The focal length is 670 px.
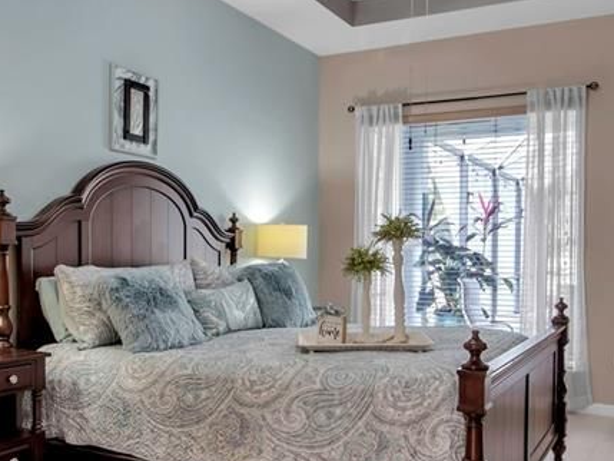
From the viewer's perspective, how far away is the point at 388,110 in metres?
5.82

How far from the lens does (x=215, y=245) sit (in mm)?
4706

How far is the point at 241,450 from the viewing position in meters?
2.56

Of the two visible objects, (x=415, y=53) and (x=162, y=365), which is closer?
(x=162, y=365)

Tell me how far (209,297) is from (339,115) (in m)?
2.97

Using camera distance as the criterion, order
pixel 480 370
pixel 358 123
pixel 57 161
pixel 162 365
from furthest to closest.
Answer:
1. pixel 358 123
2. pixel 57 161
3. pixel 162 365
4. pixel 480 370

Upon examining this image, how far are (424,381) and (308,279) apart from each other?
3.79 meters

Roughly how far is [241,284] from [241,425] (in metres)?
1.42

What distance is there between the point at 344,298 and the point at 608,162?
2.42 m

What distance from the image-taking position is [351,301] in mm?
5889

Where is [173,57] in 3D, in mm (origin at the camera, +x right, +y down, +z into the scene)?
(-849, -1089, 4410)

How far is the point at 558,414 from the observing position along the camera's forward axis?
12.3 feet

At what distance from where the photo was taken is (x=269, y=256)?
17.0 ft

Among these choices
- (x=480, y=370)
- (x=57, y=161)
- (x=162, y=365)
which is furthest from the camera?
(x=57, y=161)

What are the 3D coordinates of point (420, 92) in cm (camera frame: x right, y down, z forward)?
(96, -115, 576)

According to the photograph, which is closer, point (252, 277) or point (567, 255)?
point (252, 277)

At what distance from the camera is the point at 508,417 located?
259cm

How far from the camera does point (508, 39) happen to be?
5.41 m

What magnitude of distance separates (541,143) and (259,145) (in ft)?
7.11

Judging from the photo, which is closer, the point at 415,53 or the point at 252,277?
the point at 252,277

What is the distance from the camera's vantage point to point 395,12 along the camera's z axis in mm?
5324

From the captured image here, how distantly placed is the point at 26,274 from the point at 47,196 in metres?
0.46

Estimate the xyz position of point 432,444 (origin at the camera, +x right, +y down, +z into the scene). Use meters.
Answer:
(0.42, 0.72, 2.19)
